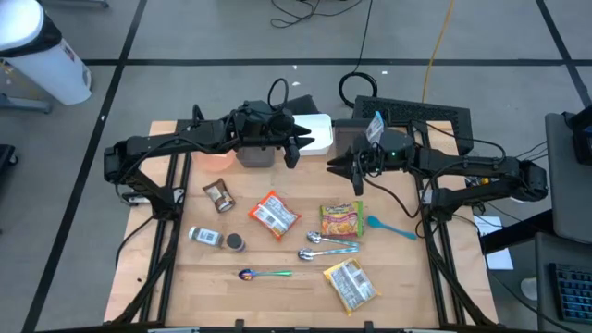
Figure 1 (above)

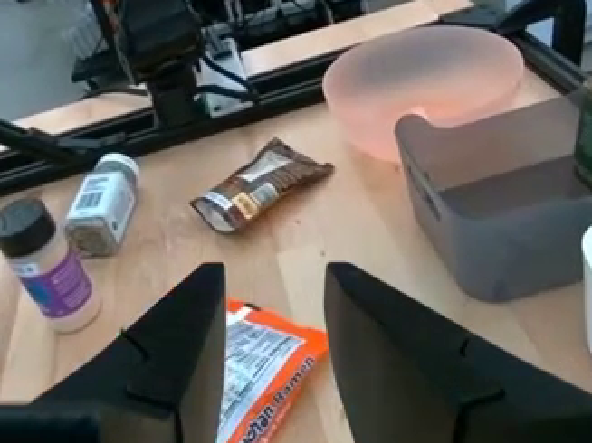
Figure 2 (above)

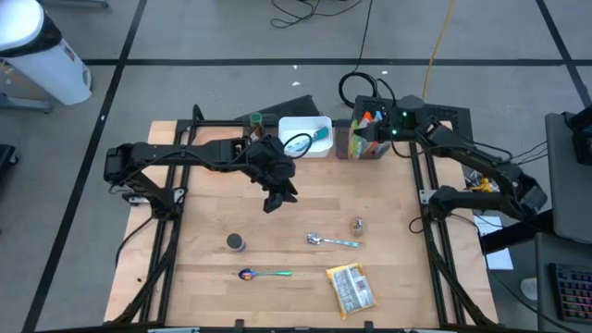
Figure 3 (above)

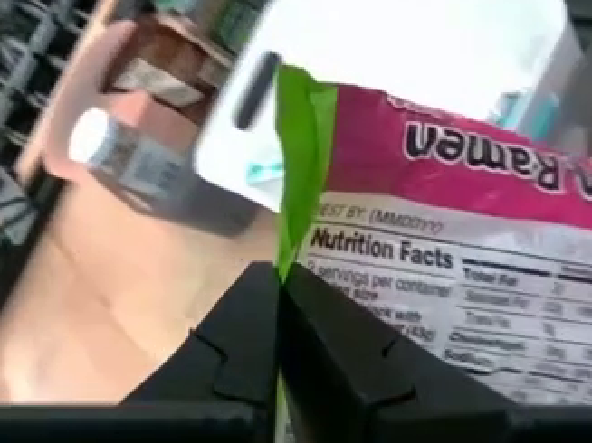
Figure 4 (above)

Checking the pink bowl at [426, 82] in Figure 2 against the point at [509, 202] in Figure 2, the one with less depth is the point at [509, 202] in Figure 2.
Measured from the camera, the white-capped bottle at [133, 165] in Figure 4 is 43.9 cm away.
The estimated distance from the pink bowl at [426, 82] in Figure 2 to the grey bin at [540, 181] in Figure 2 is 15.9 cm.
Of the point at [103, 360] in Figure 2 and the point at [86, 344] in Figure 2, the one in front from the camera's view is the point at [103, 360] in Figure 2.
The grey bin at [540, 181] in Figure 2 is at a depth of 49.5 cm.
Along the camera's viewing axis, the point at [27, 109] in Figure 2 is 257.2 cm out.
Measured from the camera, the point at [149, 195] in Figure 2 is 58.6 cm away.
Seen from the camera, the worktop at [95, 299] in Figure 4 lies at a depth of 55.3 cm.
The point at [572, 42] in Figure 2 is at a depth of 67.0 cm.
